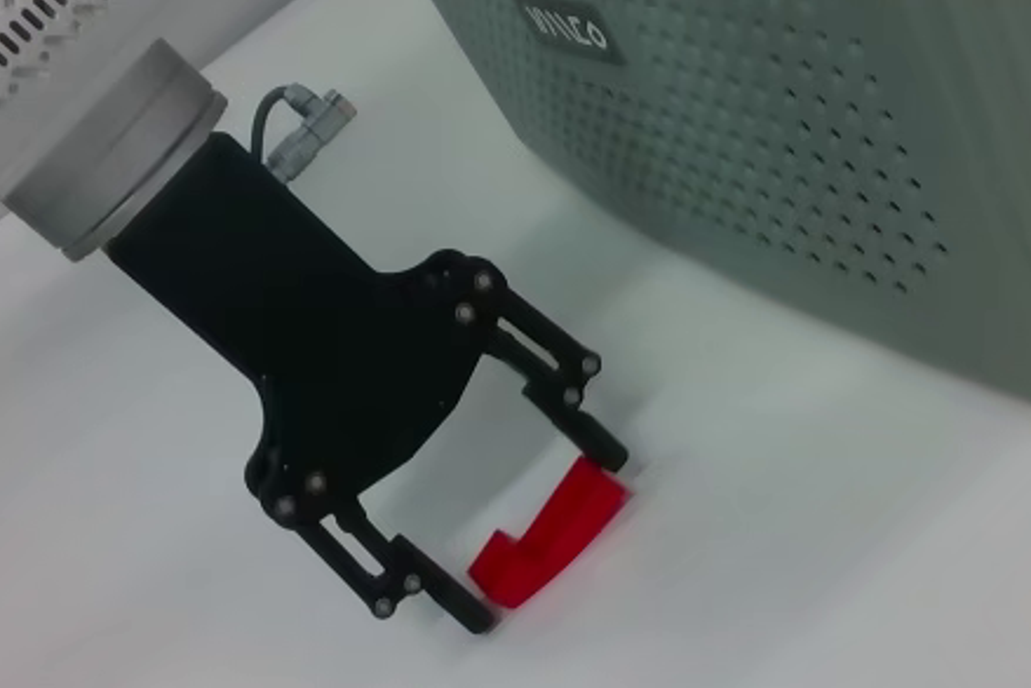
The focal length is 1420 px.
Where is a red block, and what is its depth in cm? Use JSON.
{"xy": [553, 534], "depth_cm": 40.9}
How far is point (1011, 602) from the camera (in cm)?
33.4
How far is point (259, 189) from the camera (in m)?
0.361
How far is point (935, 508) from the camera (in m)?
0.364
